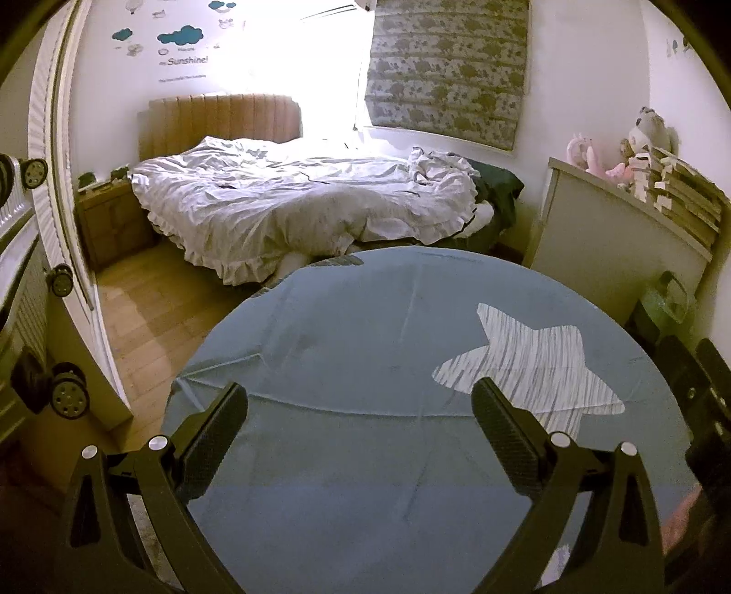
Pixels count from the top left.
Does pixel (304, 476) lie farther from the camera than pixel (276, 396)? Format: JSON
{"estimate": false}
What's the camera's distance to pixel (290, 123) (mm)? Format: JSON
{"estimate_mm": 2247}
Depth to pixel (500, 246), please. (Unit: mm) Format: JSON
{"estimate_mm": 1764}
what depth is pixel (588, 245) at
(Unit: mm) Format: JSON
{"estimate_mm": 555}
How far is pixel (556, 236) from me, looking through this camera (mm)? Format: JSON
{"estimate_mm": 610}
Report the depth value at pixel (406, 73). (Unit: mm) Format: JSON
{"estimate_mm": 1560}
